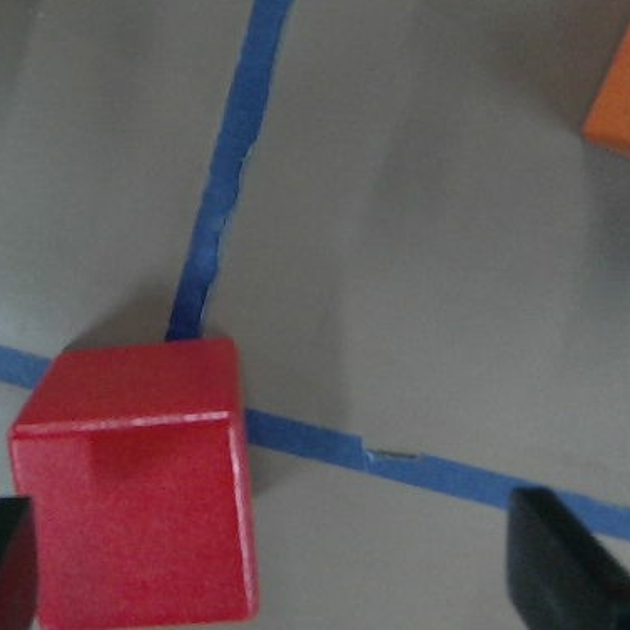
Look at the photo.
Which side would I find the red block at <129, 436> on relative to my fingers, left or right?
Answer: To reach the red block at <129, 436>, the hand has to go left.
Distance of the red block at <129, 436> from the lens?
Answer: The red block at <129, 436> lies at roughly 6.3 inches from the camera.
From what the wrist cam shows, up or down to be dead-on the red block at <129, 436>?
Answer: In image space, the end effector points at the red block at <129, 436> after moving up.
